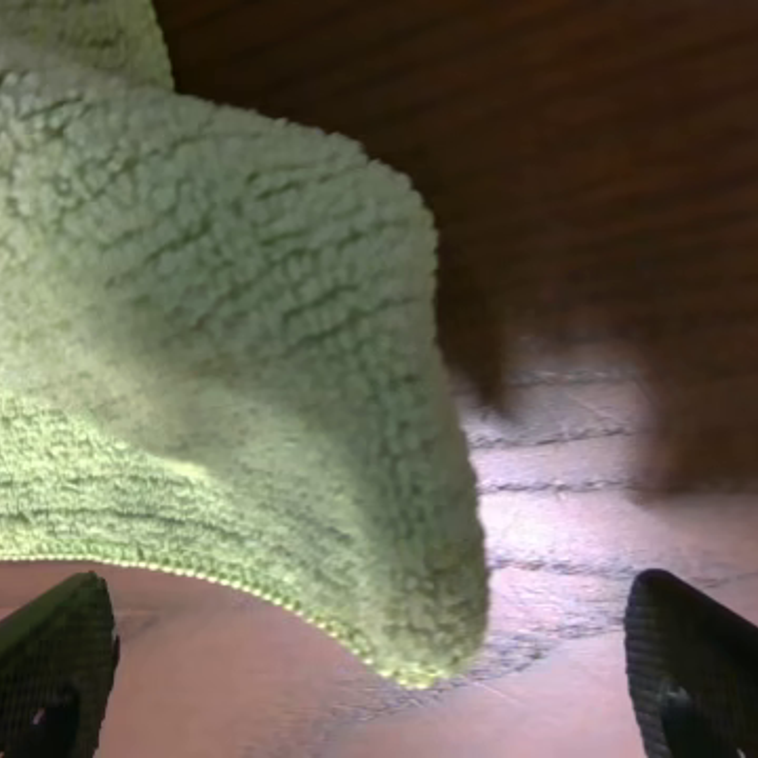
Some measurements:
1. Is the green cloth located at (64,340) less than 1.2 inches away from the gripper tips or not?
nope
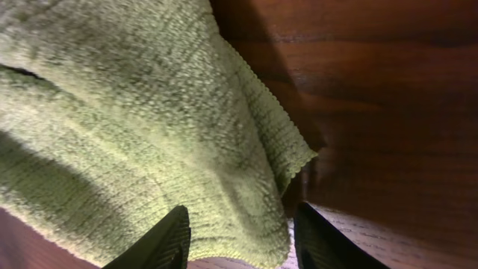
2. Is the green cloth located at (146,126) less than 0.8 inches away from the gripper tips or not?
nope
